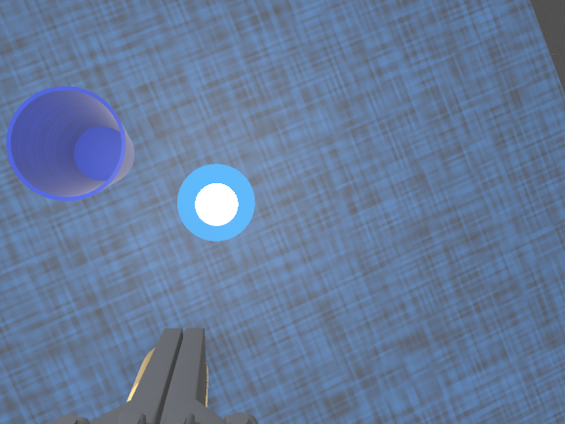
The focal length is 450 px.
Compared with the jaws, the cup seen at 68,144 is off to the left.
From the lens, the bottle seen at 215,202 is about 0.315 m away.
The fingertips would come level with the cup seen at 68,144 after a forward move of 0.275 m.
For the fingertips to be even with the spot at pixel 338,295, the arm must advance 0.278 m.
